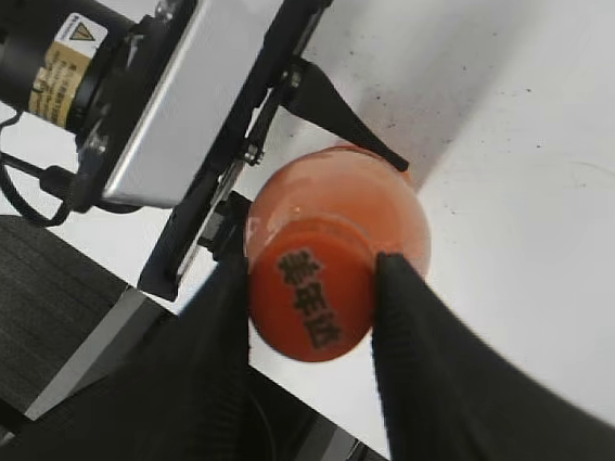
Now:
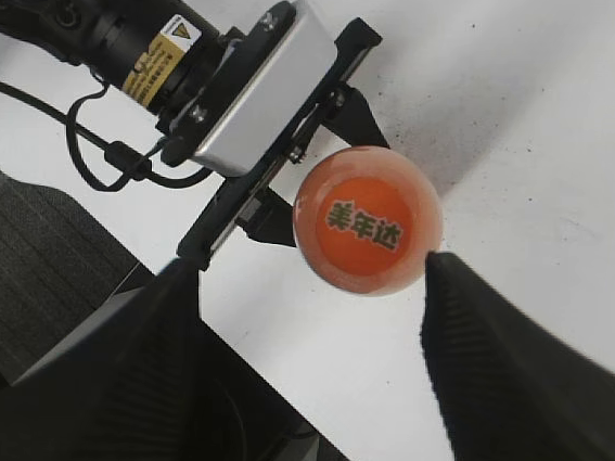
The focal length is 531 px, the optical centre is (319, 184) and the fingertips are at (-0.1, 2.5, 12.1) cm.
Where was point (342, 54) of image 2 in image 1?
[283, 27]
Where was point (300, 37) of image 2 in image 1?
[210, 21]
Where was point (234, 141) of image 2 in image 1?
[153, 168]
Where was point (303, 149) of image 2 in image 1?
[259, 147]
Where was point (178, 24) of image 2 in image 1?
[76, 25]
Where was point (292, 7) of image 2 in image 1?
out of view
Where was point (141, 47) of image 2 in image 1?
[35, 61]
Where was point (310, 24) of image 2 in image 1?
[220, 2]
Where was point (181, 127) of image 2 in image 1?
[86, 160]
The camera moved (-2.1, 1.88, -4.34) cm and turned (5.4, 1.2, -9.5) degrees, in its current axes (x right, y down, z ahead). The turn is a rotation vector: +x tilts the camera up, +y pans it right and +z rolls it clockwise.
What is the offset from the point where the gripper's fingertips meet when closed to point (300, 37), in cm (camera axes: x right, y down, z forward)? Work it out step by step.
Same point in image 1: (210, 21)
Lens distortion: small
Without the rotation = (210, 21) rotated by (-5.4, -1.2, 9.5) degrees = (225, 57)
Disparity in x = 225 − 300 = -75 px
Pixels from centre = 225 − 319 = -94 px
Depth = (focal length × move right − pixels from centre × move ahead) ÷ disparity = (531 × (-2.1) − (-94) × (-4.34)) ÷ (-75) = (-1115.1 − 407.96) ÷ (-75) = -1523.06 ÷ (-75) = 20.3 cm
Right of the camera = (x − centre x) × depth ÷ focal length = (300 − 319) × 20.3 ÷ 531 = -0.7 cm
Down from the camera = (y − centre y) × depth ÷ focal length = (37 − 184) × 20.3 ÷ 531 = -5.6 cm
From the fingertips = (right, down, depth) − fingertips = (-0.7, -5.6, 20.3) − (-0.1, 2.5, 12.1) = (-0.6, -8.1, 8.2) cm
Would closing now pinch that exact spot? no
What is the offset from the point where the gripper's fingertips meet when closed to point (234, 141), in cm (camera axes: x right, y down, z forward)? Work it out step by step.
Same point in image 1: (153, 168)
Lens distortion: small
Without the rotation = (153, 168) rotated by (-5.4, -1.2, 9.5) degrees = (142, 190)
Disparity in x = 142 − 234 = -92 px
Pixels from centre = 142 − 319 = -177 px
Depth = (focal length × move right − pixels from centre × move ahead) ÷ disparity = (531 × (-2.1) − (-177) × (-4.34)) ÷ (-92) = (-1115.1 − 768.18) ÷ (-92) = -1883.28 ÷ (-92) = 20.5 cm
Right of the camera = (x − centre x) × depth ÷ focal length = (234 − 319) × 20.5 ÷ 531 = -3.3 cm
Down from the camera = (y − centre y) × depth ÷ focal length = (141 − 184) × 20.5 ÷ 531 = -1.7 cm
From the fingertips = (right, down, depth) − fingertips = (-3.3, -1.7, 20.5) − (-0.1, 2.5, 12.1) = (-3.2, -4.2, 8.4) cm
Would closing now pinch that exact spot? no
